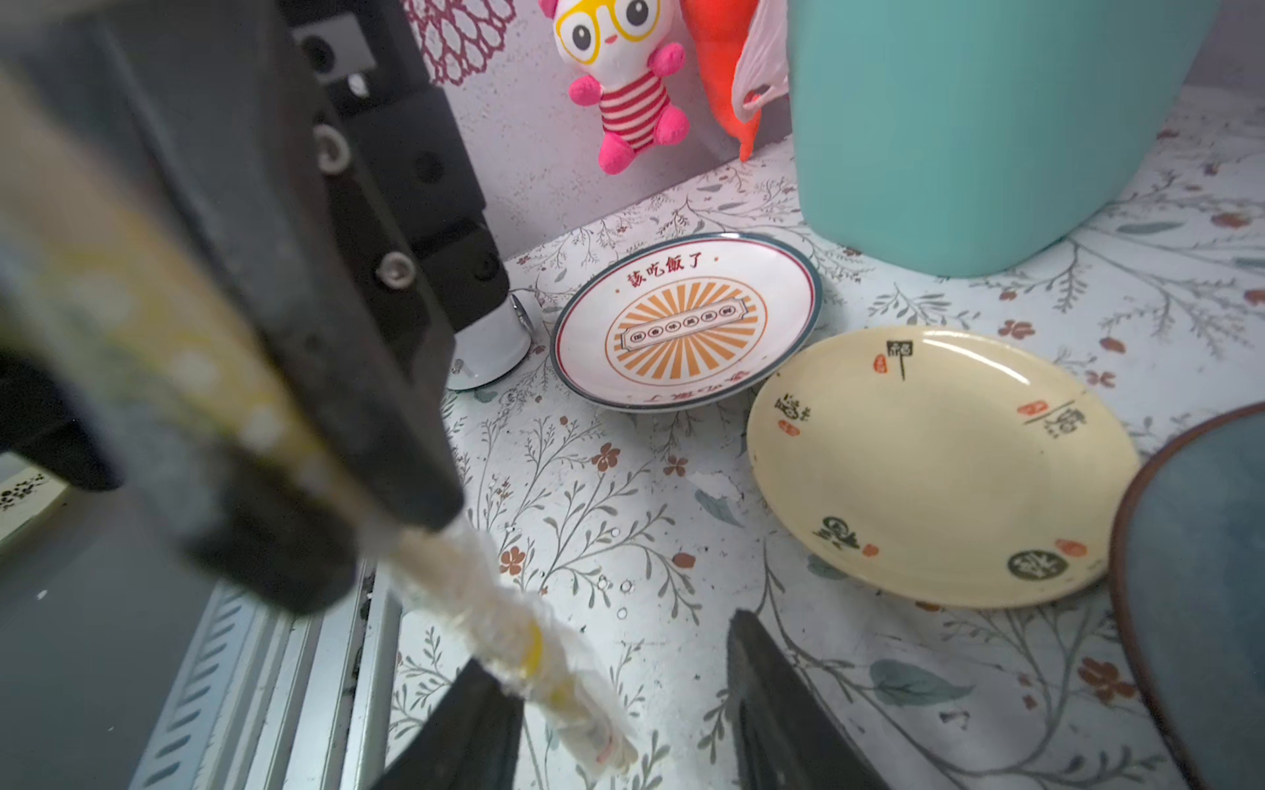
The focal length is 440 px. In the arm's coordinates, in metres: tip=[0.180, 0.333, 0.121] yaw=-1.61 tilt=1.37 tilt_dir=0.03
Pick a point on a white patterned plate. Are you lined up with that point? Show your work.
White patterned plate: at (692, 319)
Spot straight below the gripper: (714, 776)
Offset right in the image ≈ 0.022 m, ignoring height (the point only appears left of the landing spot because of the viewpoint)
Offset up in the image ≈ 0.259 m
Image right, in the arm's axes = (cos(yaw), sin(yaw)) = (cos(-1.61), sin(-1.61)) = (-0.039, -0.999)
Image up, in the arm's axes = (-sin(yaw), cos(yaw)) = (0.999, -0.039)
Move = offset right × image right + offset up × image up = 0.022 × (-0.039, -0.999) + 0.259 × (0.999, -0.039) = (0.258, -0.032) m
Goal = tip + move = (0.180, 0.333) + (0.258, -0.032) = (0.438, 0.301) m
Distance to move = √(0.258² + (-0.032)²) = 0.260 m
Lined up (within 0.02 m)? 0.260 ≥ 0.02, so no
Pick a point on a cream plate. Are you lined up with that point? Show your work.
Cream plate: at (946, 465)
Spot straight below the gripper: (714, 776)
Offset right in the image ≈ 0.127 m
Offset up in the image ≈ 0.102 m
Image right, in the arm's axes = (cos(yaw), sin(yaw)) = (cos(-1.61), sin(-1.61)) = (-0.039, -0.999)
Image up, in the arm's axes = (-sin(yaw), cos(yaw)) = (0.999, -0.039)
Move = offset right × image right + offset up × image up = 0.127 × (-0.039, -0.999) + 0.102 × (0.999, -0.039) = (0.097, -0.131) m
Goal = tip + move = (0.180, 0.333) + (0.097, -0.131) = (0.277, 0.202) m
Distance to move = √(0.097² + (-0.131)²) = 0.163 m
Lined up (within 0.02 m)? 0.163 ≥ 0.02, so no
